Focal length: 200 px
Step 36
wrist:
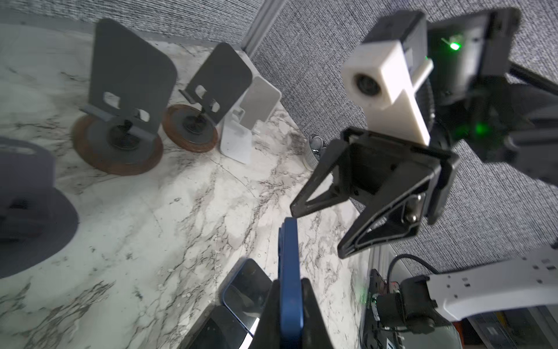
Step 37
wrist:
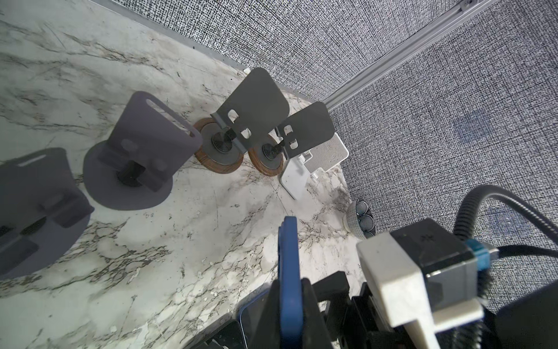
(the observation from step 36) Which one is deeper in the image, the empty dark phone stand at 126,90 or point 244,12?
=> point 244,12
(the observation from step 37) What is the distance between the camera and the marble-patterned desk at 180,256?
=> ~241 mm
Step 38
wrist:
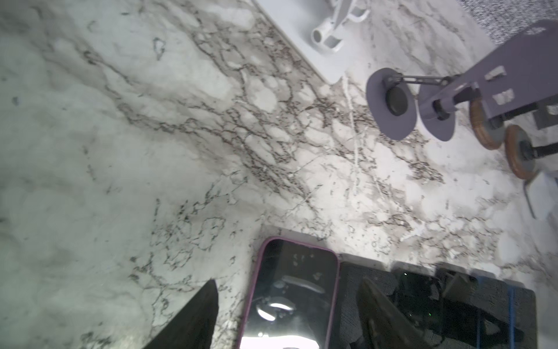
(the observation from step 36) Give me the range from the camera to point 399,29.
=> ~109 mm
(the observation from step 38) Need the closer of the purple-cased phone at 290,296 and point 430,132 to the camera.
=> the purple-cased phone at 290,296
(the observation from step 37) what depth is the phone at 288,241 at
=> ~98 mm
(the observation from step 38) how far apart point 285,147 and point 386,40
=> ~205 mm
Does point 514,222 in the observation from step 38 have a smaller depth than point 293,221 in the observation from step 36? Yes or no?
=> no
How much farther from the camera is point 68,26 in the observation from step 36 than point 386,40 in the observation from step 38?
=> 54 mm
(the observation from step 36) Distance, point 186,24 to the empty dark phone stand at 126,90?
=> ~366 mm
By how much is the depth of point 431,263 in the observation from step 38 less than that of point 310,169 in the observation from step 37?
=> 206 mm
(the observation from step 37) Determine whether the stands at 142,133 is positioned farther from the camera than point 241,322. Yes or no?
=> no
